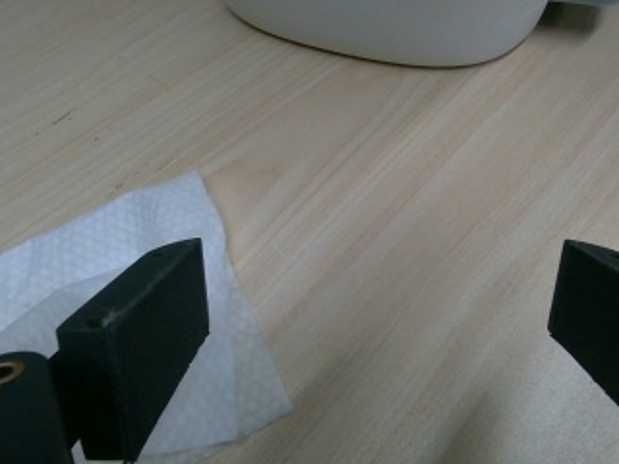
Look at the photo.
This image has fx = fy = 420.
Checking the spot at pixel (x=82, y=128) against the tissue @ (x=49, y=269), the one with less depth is the tissue @ (x=49, y=269).
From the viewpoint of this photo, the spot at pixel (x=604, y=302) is 7 centimetres away.
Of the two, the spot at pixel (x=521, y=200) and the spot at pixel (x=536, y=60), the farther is the spot at pixel (x=536, y=60).
